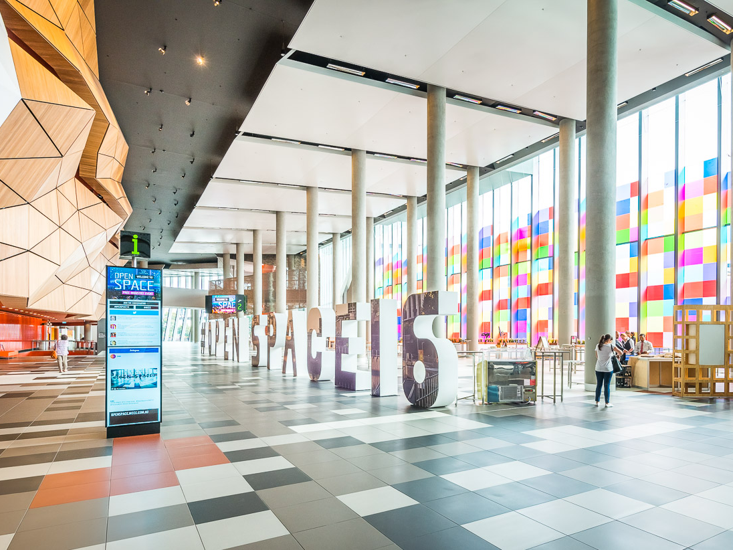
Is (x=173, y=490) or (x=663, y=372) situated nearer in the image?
(x=173, y=490)

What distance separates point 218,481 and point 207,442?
2048mm

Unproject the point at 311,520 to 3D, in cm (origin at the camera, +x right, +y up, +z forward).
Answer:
(-42, -196, 437)

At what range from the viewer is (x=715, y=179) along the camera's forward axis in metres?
17.7

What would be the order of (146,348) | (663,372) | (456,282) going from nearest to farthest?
1. (146,348)
2. (663,372)
3. (456,282)

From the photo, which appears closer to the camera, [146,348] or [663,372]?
[146,348]

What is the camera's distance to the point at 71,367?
81.8 ft

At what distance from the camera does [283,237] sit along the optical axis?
3724cm

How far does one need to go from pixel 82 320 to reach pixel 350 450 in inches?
1384

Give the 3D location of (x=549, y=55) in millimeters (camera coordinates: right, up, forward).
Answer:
(5630, 6754, 16081)

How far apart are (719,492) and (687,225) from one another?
16769 millimetres

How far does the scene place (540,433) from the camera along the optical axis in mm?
7568

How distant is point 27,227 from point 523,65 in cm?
1462

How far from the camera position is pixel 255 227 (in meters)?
42.1

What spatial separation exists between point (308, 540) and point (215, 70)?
51.4 ft

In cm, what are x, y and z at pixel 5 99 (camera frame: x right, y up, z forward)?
(-600, 294, 968)

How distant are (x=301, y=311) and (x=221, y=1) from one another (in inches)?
377

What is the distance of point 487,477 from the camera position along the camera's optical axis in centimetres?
541

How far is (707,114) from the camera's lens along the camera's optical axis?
18.2 metres

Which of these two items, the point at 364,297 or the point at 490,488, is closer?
the point at 490,488

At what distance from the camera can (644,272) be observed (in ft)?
66.8

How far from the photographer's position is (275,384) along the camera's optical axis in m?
15.3

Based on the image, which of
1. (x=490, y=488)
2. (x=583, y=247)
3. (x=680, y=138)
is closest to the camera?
(x=490, y=488)
